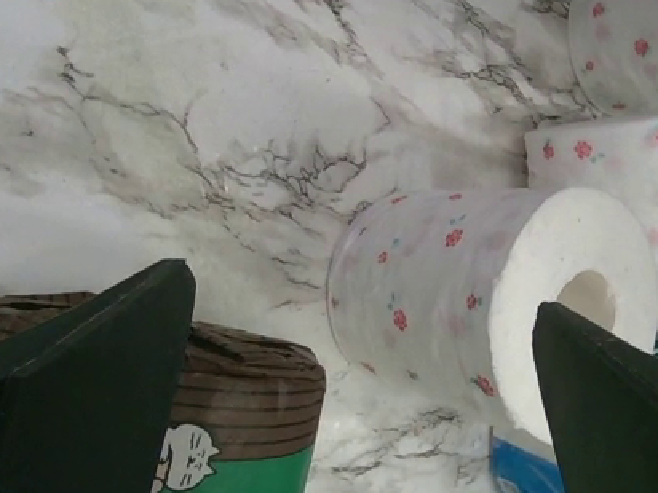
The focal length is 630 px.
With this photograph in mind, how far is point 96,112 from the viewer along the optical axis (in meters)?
0.26

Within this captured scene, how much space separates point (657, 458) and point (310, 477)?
26.0cm

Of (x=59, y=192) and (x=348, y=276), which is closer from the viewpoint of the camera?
(x=59, y=192)

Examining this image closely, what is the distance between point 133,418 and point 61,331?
0.02m

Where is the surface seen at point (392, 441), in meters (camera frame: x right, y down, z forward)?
(0.035, 0.107, 0.343)

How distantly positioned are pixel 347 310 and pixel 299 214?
0.171 feet

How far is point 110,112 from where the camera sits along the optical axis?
26.0cm

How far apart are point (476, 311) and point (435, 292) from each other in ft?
0.08

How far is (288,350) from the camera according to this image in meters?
0.23

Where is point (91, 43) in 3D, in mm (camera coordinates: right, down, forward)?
(-94, -81, 256)

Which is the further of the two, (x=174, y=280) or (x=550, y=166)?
(x=550, y=166)

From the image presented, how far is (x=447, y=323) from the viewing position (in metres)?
0.24

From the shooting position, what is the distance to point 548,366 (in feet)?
0.43

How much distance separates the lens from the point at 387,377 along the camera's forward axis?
30.2cm

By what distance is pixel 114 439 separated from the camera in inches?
4.45

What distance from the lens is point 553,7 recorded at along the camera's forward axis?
1.300ft

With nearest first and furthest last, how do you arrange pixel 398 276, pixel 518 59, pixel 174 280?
1. pixel 174 280
2. pixel 398 276
3. pixel 518 59

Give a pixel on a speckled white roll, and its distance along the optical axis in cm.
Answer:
(479, 303), 22.6 cm

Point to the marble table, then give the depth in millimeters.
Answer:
(74, 58), 252 millimeters
